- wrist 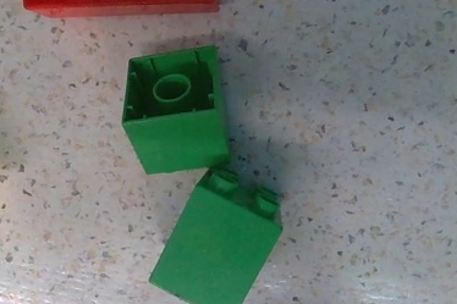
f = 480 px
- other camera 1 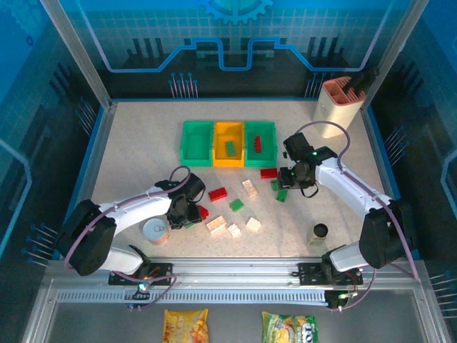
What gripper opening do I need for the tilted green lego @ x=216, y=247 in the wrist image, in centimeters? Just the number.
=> 3.1
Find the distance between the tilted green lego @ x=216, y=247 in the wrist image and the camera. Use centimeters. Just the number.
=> 15.7
